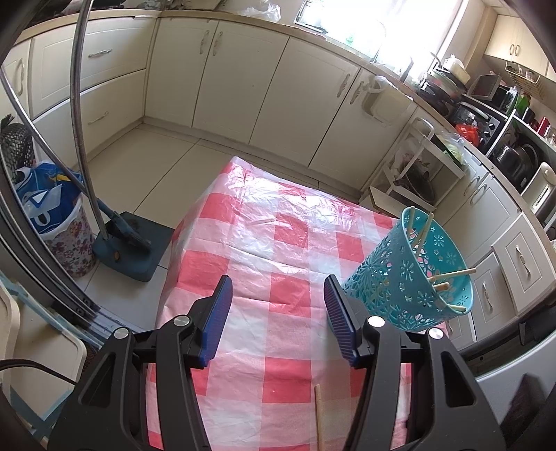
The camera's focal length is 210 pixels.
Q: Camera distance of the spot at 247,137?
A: 1142 mm
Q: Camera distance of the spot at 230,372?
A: 174 mm
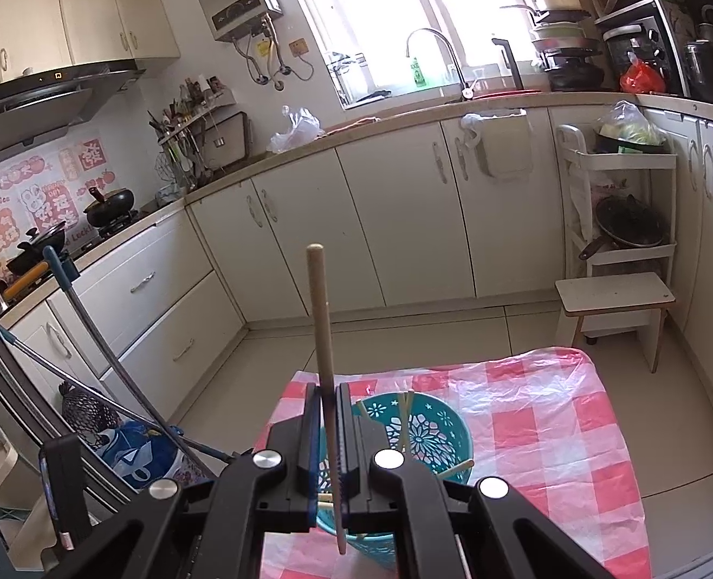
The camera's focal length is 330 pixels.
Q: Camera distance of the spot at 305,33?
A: 1296 mm
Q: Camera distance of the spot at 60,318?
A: 741 mm
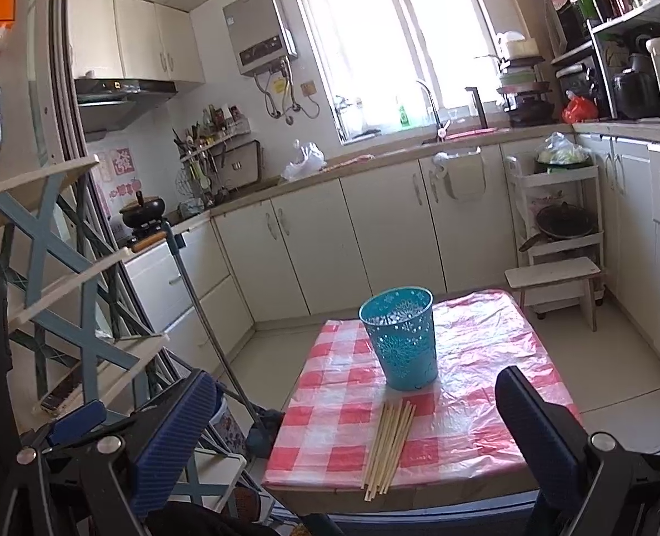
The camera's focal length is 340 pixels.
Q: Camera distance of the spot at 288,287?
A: 1842 mm
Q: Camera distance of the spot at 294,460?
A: 491 mm
